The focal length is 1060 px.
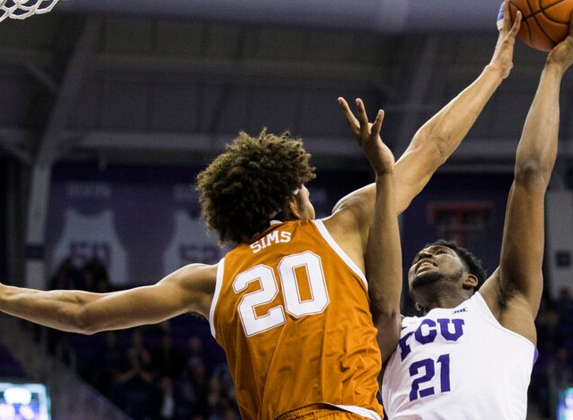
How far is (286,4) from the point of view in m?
14.2

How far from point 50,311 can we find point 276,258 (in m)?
0.88

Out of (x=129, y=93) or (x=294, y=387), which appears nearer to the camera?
(x=294, y=387)

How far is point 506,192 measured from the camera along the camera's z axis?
2181 centimetres

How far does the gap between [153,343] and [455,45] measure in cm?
751

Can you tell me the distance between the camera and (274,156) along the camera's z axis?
3698 millimetres

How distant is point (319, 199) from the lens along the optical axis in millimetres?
21421

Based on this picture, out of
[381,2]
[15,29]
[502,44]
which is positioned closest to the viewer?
[502,44]

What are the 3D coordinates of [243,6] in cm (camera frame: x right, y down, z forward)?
(-57, -269, 1411)

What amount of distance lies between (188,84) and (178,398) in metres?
6.03

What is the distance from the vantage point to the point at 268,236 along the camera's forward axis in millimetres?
3669

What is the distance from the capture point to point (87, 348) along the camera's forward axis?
56.4 ft

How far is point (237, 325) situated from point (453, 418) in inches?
39.6

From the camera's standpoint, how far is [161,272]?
2063cm

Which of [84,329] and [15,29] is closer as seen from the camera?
[84,329]

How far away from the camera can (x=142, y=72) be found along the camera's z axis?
18.5 m

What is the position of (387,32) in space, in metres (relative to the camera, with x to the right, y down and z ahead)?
(1.40, -2.46, 14.82)

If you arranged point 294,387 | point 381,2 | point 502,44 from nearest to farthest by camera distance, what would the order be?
point 294,387
point 502,44
point 381,2

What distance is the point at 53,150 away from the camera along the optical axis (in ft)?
61.9

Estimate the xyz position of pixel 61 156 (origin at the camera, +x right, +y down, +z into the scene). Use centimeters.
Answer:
(-416, -99, 1964)

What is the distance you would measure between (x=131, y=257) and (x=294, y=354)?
682 inches

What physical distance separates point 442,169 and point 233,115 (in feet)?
15.2

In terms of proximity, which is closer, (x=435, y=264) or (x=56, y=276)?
(x=435, y=264)
